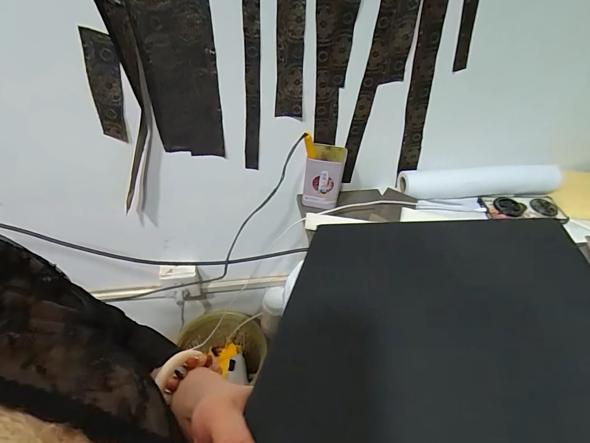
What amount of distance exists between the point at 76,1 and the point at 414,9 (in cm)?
48.9

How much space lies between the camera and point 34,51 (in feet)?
1.723

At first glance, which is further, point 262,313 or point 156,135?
point 262,313

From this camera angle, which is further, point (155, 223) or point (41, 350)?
point (155, 223)

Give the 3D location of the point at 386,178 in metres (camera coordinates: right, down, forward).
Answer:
(0.197, -0.093, 0.728)

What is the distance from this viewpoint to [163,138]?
24.07 inches

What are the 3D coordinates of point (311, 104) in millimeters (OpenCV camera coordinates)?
(30, -212, 613)

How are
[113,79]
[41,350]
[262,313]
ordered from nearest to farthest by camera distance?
1. [41,350]
2. [113,79]
3. [262,313]

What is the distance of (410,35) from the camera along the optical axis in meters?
0.545

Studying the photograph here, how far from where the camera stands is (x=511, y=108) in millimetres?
713

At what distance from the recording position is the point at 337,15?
52.1cm

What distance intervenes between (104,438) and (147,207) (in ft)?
1.860

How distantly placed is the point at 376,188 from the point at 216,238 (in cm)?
37.7

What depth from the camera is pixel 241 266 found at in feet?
2.902

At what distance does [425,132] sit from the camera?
0.691m

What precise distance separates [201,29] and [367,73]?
0.273 metres

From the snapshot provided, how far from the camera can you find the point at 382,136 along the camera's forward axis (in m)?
0.682

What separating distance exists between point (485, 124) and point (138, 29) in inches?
26.70

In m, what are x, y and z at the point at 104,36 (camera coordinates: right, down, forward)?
(-0.276, -0.269, 0.491)

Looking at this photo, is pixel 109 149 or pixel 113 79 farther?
pixel 109 149

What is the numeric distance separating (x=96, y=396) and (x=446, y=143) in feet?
2.426

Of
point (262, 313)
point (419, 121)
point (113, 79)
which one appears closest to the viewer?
point (113, 79)

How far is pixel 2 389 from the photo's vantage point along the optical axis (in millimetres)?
190
